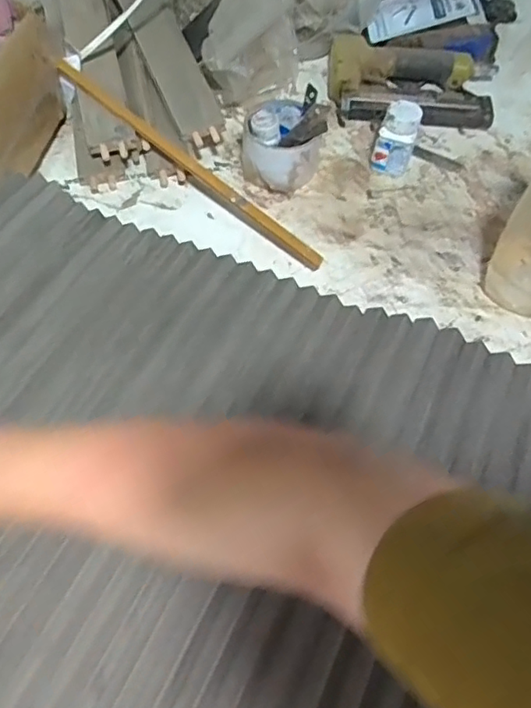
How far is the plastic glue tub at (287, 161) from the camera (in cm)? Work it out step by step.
Edges: (282, 99), (282, 193)
Actual span ≈ 10.2 cm
Apparent span = 193 − 99 = 94 px
Focal length ≈ 590 px
Depth = focal length × actual span / apparent span = 590 × 10.2 / 94 = 64.0 cm
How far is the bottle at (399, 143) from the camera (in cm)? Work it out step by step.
Edges: (406, 100), (385, 175)
Actual span ≈ 8.3 cm
Apparent span = √((406 − 385)² + (175 − 100)²) = 78 px
Depth = focal length × actual span / apparent span = 590 × 8.3 / 78 = 62.8 cm
